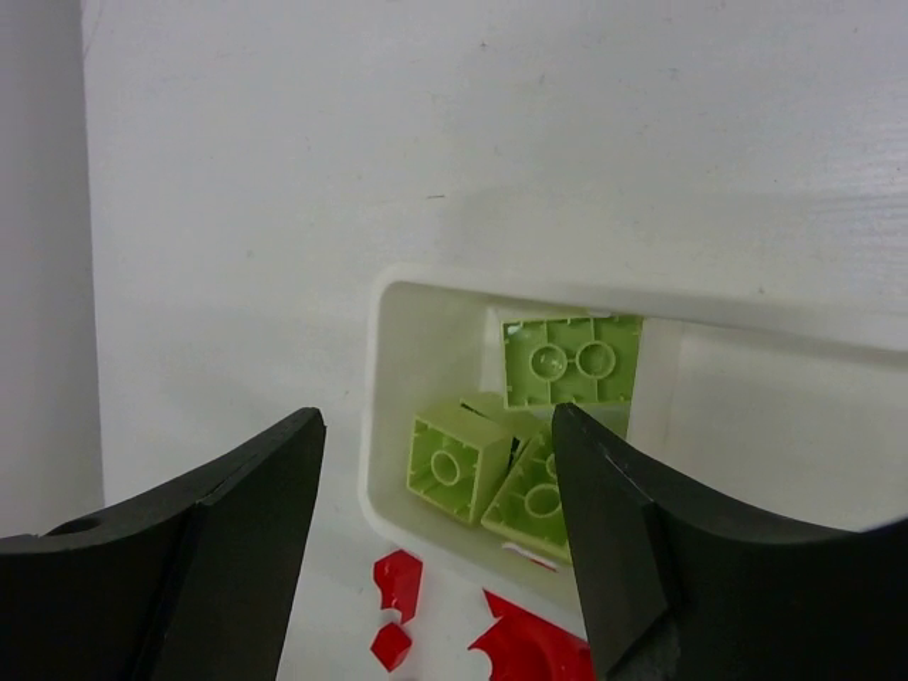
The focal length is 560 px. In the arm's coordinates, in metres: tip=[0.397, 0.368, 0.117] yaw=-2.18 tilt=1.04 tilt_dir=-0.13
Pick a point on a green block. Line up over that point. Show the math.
Green block: pixel (578, 361)
Spot straight below the gripper: (544, 398)
Offset right in the image ≈ 0.014 m
Offset up in the image ≈ 0.013 m
Image right, in the arm's axes = (cos(yaw), sin(yaw)) = (cos(-2.18), sin(-2.18)) = (-0.572, -0.820)
Image up, in the arm's axes = (-sin(yaw), cos(yaw)) = (0.820, -0.572)
Move = offset right * image right + offset up * image up = 0.014 * (-0.572, -0.820) + 0.013 * (0.820, -0.572) = (0.003, -0.019) m
Goal = tip + move = (0.397, 0.368) + (0.003, -0.019) = (0.400, 0.349) m
Length of the move = sqrt(0.003^2 + (-0.019)^2) = 0.019 m
Lined up before the move (within 0.02 m)? 0.019 < 0.02, so yes
